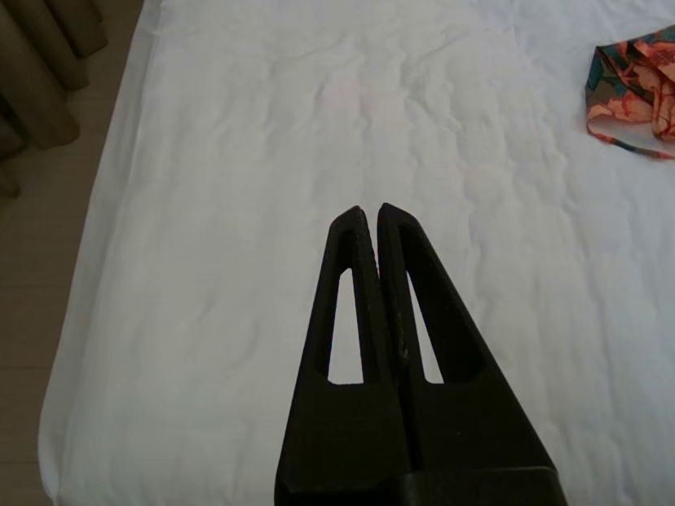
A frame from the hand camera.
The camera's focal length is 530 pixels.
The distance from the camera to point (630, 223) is 62.2 centimetres.
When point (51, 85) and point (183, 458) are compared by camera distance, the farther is point (51, 85).
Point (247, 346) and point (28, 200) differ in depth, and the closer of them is point (247, 346).
